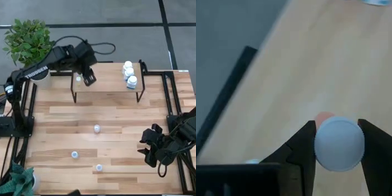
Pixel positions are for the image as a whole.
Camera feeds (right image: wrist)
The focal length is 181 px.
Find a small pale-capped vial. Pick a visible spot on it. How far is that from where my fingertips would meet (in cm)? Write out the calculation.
Where the fingertips would meet: at (335, 129), depth ≈ 11.0 cm
Small pale-capped vial: at (339, 144), depth ≈ 9.1 cm
Ahead = object depth - fingertip depth = 9.1 - 11.0 = -1.9 cm
Right of the fingertips ≈ 0.0 cm
Down from the fingertips ≈ 0.5 cm
Straight-line distance = √(ahead² + right² + down²) = √((-1.9)² + 0.0² + 0.5²) = 2.0 cm
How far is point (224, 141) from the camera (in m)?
0.23
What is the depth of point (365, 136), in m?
0.09
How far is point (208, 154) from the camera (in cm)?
22.6
